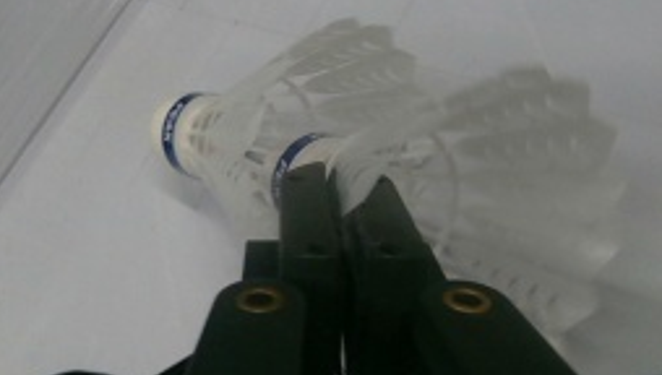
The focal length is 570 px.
1. Can you tell how far the spot at (x=191, y=285) is from the camera in centimetres? A rough figure will do.
Approx. 16 centimeters.
2. Along the viewing direction, how far away is the spot at (x=400, y=360) in centimetres? A rough figure will do.
Approx. 8 centimeters.
3. Hey, which is nearer the camera, the spot at (x=423, y=295) or the spot at (x=27, y=144)?
The spot at (x=423, y=295).
4. What's the length of the vector from the spot at (x=423, y=295) to the spot at (x=629, y=61) in centimetres? A rough figure will do.
Approx. 11 centimeters.
5. Which is the more faraway one, the spot at (x=168, y=89) or the spot at (x=194, y=303)?
The spot at (x=168, y=89).
6. distance camera the spot at (x=629, y=61)
Use centimetres. A rough figure will do.
Approx. 15 centimeters.
7. How long would a straight line from the spot at (x=191, y=285) to the spot at (x=168, y=89) be in centimetres? A rough figure will do.
Approx. 8 centimeters.
